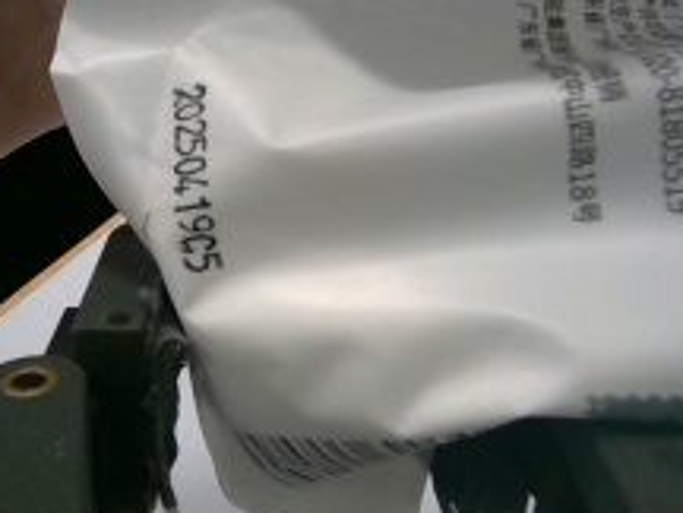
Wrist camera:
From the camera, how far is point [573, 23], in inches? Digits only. 3.6
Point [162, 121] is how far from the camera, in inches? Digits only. 3.1
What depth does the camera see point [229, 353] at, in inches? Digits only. 3.0
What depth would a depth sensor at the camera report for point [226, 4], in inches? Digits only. 3.2
